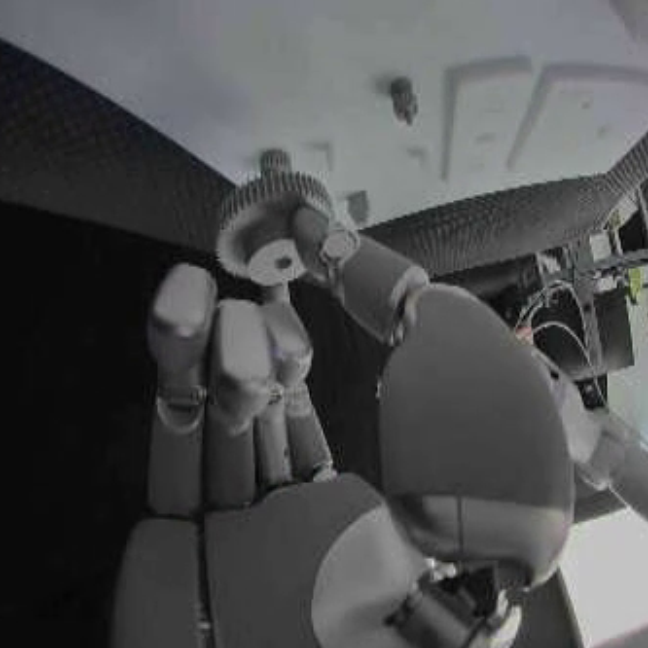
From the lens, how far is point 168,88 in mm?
100

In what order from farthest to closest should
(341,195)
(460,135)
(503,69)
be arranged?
(341,195) → (460,135) → (503,69)

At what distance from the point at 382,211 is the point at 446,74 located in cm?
16.3

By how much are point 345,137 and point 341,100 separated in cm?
3.0

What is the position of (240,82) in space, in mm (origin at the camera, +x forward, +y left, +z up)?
(110, 44, 98)

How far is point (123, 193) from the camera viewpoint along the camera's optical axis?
0.541 ft

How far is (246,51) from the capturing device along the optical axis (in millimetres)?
94

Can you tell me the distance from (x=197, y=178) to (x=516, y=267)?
57.10 inches

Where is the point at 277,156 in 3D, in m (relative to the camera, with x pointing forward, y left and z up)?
(0.161, 0.032, 0.089)

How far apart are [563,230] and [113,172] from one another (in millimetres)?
658

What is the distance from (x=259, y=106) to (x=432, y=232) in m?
0.30

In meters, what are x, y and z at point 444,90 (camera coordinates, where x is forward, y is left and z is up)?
(0.123, -0.070, 0.112)

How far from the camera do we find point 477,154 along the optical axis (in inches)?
6.94

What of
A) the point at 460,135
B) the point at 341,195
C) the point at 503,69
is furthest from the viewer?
the point at 341,195

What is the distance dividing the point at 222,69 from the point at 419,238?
34.0cm

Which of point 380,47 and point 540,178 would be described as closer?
point 380,47

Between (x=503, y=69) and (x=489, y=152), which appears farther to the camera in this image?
(x=489, y=152)

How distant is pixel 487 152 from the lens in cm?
17.2

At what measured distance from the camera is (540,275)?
0.92 m

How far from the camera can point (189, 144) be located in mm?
140

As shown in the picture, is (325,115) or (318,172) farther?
(318,172)

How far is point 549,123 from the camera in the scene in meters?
0.13

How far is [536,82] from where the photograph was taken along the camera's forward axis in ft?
0.33
